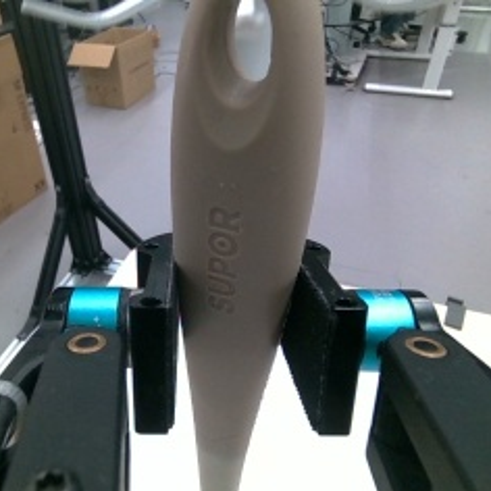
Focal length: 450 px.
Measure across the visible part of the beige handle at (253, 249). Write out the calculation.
Physical size: about 2.6 cm
Endpoints: (174, 244), (300, 252)
Size in the image = sqrt((300 - 174)^2 + (252 - 244)^2) = 126 px
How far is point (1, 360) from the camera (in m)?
1.294
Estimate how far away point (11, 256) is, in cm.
168.6
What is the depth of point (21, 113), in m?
1.775
